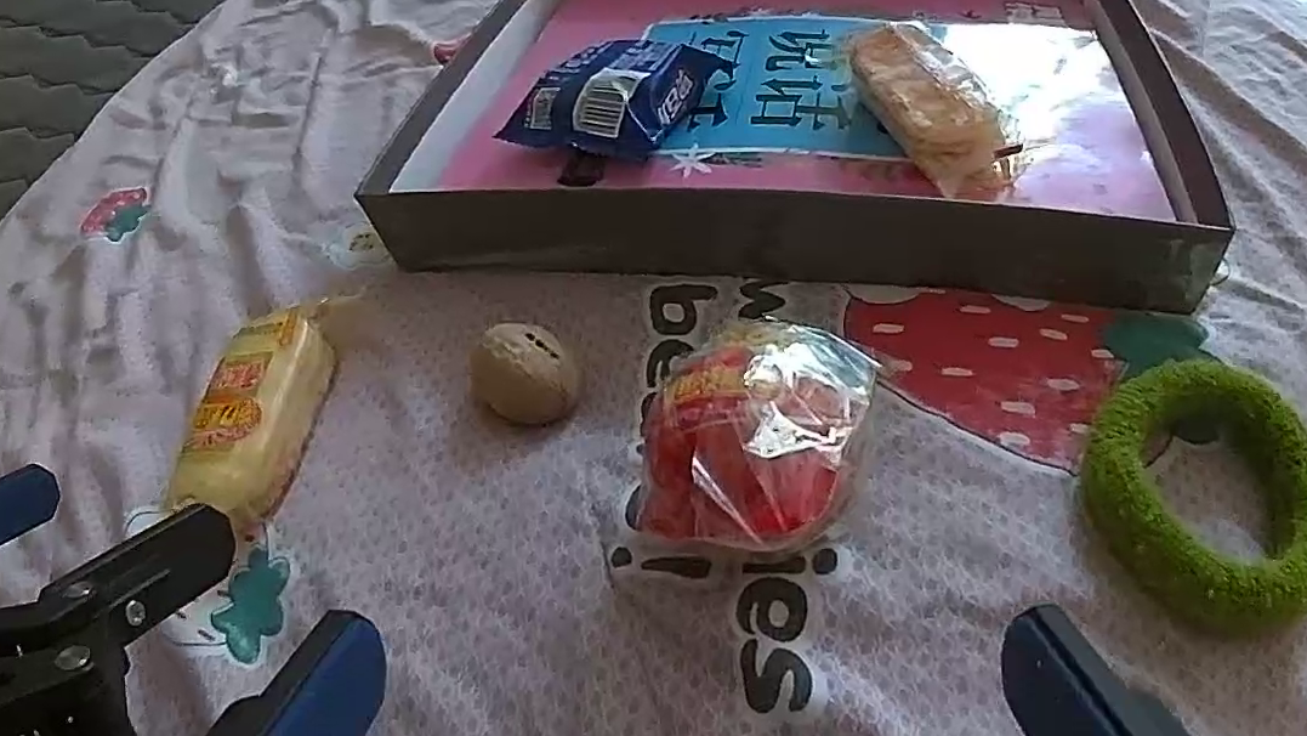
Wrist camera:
<question>Is the red snack bag at [749, 430] wider than what fits between fingers that open to 0.07 m?</question>
<answer>no</answer>
<question>If the blue packet at [614, 101] marks the destination, how far should the red snack bag at [749, 430] travel left/right, up/down and forward/back as the camera sees it?</question>
<answer>0.042 m left, 0.120 m up and 0.120 m forward</answer>
